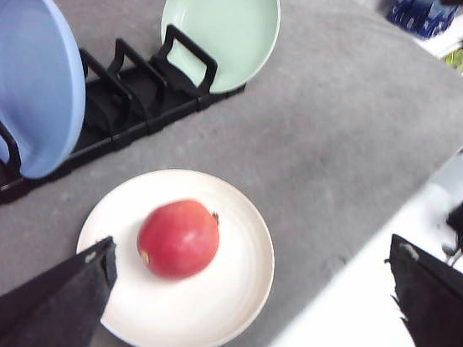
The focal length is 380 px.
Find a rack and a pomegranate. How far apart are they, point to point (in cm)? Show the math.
Rack: at (120, 94), depth ~ 46.4 cm
Pomegranate: at (178, 235), depth ~ 37.6 cm
Offset in the image plane ~ 17.7 cm
Depth offset = 46.4 - 37.6 = 8.8 cm
Distance = sqrt(offset in the image plane**2 + depth offset**2) = sqrt(17.7**2 + 8.8**2) = 19.8 cm
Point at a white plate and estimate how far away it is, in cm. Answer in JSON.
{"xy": [189, 315], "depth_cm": 38.4}
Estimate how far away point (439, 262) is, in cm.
10.5
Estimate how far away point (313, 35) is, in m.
0.821
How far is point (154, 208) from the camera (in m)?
0.448
